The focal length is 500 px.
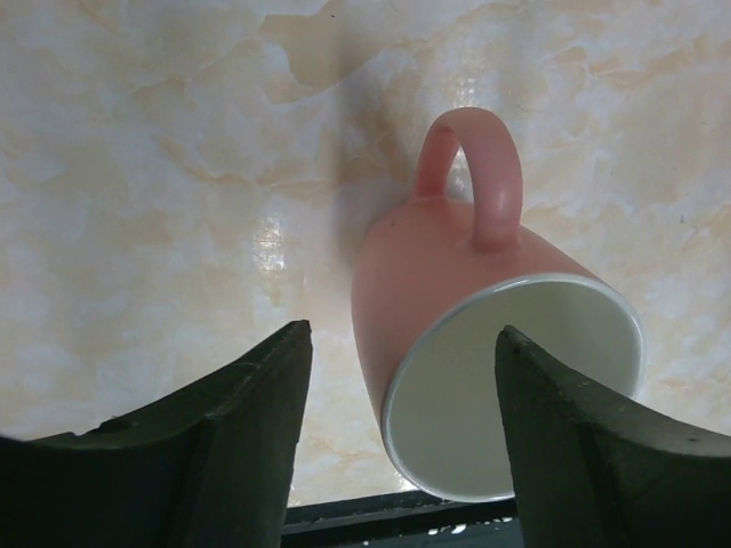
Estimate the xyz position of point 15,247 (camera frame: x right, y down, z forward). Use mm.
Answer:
(-132, -10, 195)

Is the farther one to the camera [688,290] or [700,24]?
[688,290]

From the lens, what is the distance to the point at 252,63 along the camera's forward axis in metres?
0.181

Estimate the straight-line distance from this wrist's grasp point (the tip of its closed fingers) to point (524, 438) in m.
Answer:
0.051

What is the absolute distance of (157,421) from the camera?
0.080m

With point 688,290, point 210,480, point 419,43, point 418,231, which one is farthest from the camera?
point 688,290

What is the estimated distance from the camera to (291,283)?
0.732ft

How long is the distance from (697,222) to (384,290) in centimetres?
20.1

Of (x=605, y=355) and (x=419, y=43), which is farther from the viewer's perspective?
(x=419, y=43)

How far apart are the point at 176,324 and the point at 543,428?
173 mm

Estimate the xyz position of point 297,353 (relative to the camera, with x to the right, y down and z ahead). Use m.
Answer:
(-0.018, 0.021, 0.132)

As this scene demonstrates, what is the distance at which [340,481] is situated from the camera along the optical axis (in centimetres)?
28.5

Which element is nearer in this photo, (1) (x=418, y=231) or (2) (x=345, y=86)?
(1) (x=418, y=231)

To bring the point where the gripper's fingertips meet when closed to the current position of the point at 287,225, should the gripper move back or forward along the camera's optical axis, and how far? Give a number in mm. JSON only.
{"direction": "forward", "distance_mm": 62}

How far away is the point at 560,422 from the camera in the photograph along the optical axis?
0.273ft

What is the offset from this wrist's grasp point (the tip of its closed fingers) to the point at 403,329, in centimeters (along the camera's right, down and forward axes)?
(0.0, -0.5, -1.9)

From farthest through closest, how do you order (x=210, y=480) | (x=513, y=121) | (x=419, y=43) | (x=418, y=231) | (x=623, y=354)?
(x=513, y=121)
(x=419, y=43)
(x=418, y=231)
(x=623, y=354)
(x=210, y=480)

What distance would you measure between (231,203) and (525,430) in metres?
0.145

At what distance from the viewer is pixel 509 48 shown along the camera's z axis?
19.5 cm

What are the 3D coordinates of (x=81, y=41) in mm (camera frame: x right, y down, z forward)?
(-94, -77, 169)

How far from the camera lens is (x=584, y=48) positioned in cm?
20.0

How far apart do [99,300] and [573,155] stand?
21.6cm

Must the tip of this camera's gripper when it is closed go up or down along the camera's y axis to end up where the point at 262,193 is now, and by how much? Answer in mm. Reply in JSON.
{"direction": "up", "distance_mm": 52}

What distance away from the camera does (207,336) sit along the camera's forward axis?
22.7 centimetres

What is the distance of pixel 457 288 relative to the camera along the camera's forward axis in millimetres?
125

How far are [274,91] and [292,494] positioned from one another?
0.215m

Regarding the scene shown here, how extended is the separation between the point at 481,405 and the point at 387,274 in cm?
6.4
